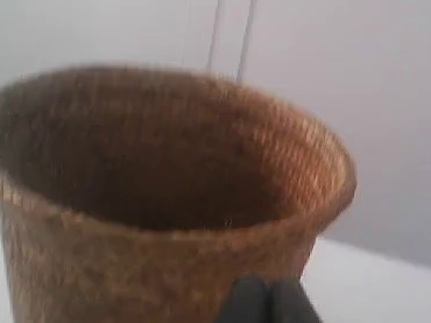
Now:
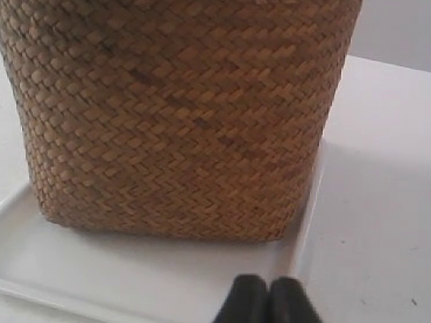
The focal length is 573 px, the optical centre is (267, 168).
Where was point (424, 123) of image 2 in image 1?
[372, 322]
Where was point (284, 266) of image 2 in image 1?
out of view
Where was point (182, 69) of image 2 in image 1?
out of view
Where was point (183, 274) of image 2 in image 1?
out of view
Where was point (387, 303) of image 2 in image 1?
out of view
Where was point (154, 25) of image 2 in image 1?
out of view
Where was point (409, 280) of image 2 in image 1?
out of view
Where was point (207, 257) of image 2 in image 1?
out of view
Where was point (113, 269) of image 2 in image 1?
out of view
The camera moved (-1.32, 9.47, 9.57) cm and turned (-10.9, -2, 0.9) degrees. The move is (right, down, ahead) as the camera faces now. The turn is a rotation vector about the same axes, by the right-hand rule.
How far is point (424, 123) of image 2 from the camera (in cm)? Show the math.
In image 1: (372, 322)
Lens distortion: small
With the camera's turn undone = (372, 322) rotated by (10.9, 2, -0.9) degrees = (391, 208)
Disparity in y = 208 - 123 = 85 px
Pixels from centre = 208 - 168 = 40 px
Depth = (focal length × move down - pixels from centre × move ahead) / disparity = (573 × 9.47 - 40 × 9.57) / 85 = (5426.31 - 382.8) / 85 = 5043.51 / 85 = 59.3 cm
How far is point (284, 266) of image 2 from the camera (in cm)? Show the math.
In image 1: out of view, so can't triangulate
Depth ≈ 38.3 cm
